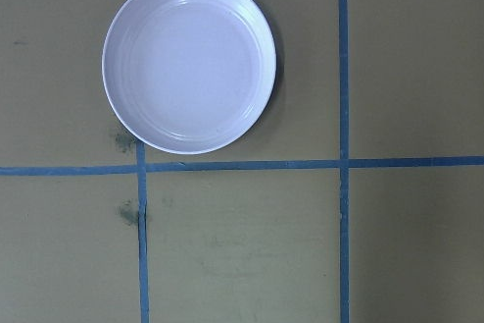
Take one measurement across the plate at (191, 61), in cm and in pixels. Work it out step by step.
Real size ≈ 19.7 cm
Edges: (102, 66), (275, 66)
Size in the image = 275 − 102 = 173 px
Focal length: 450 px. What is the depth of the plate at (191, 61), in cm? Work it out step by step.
Depth = focal length × real size ÷ size in the image = 450 × 19.7 ÷ 173 = 51.2 cm
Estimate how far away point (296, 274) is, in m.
0.529
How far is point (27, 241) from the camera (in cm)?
55.7
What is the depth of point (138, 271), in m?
0.546
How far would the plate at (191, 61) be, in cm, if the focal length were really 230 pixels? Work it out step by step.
Depth = focal length × real size ÷ size in the image = 230 × 19.7 ÷ 173 = 26.2 cm
